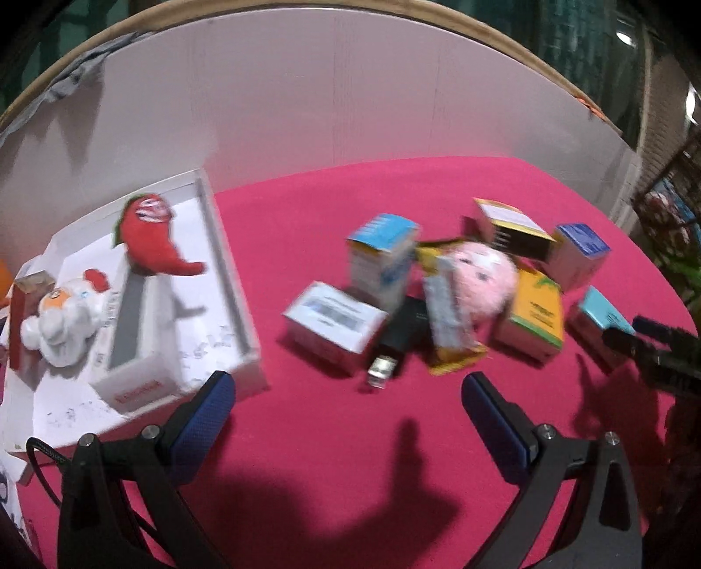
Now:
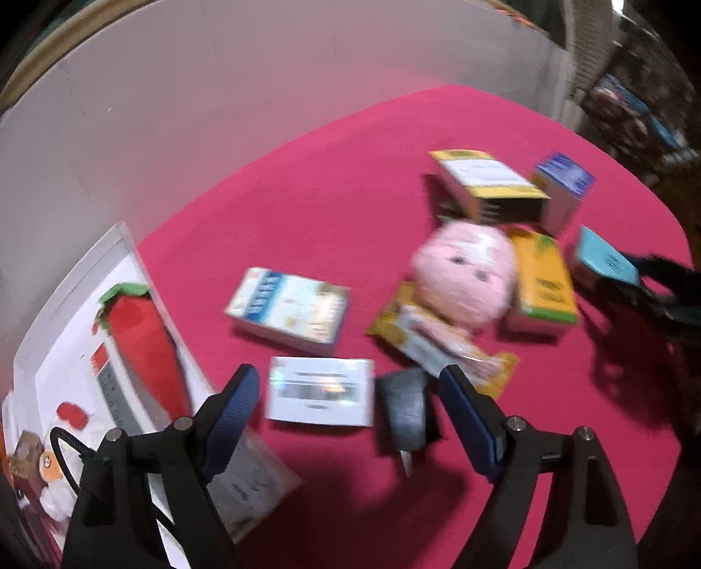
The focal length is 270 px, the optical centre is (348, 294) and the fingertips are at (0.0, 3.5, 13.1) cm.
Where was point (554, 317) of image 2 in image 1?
[539, 334]
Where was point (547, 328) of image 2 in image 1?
[533, 347]
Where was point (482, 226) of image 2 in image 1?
[495, 250]
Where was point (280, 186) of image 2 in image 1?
[345, 190]
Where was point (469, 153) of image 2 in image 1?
[505, 205]
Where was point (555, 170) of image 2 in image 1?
[574, 232]
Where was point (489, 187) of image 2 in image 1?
[506, 222]
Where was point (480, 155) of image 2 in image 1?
[513, 209]
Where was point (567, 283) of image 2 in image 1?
[559, 315]
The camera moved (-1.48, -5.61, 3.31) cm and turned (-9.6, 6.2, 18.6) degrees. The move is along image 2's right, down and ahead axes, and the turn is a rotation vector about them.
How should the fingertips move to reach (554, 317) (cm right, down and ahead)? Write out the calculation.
In image 1: (539, 334)
Lens distortion: too large to triangulate
Depth ≈ 13.7 cm
Right of the camera ≈ 13.3 cm
Down from the camera ≈ 1.5 cm
From the fingertips = (right, down, depth) − fingertips = (13.3, 1.5, 13.7) − (0.0, 3.5, 13.1) = (13.3, -2.0, 0.6) cm
Between the fingers? no
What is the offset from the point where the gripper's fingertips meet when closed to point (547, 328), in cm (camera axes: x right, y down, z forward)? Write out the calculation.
In image 1: (533, 347)
Lens distortion: too large to triangulate
Depth ≈ 14.6 cm
Right of the camera ≈ 13.5 cm
Down from the camera ≈ 2.3 cm
From the fingertips = (right, down, depth) − fingertips = (13.5, 2.3, 14.6) − (0.0, 3.5, 13.1) = (13.5, -1.2, 1.5) cm
Between the fingers? no
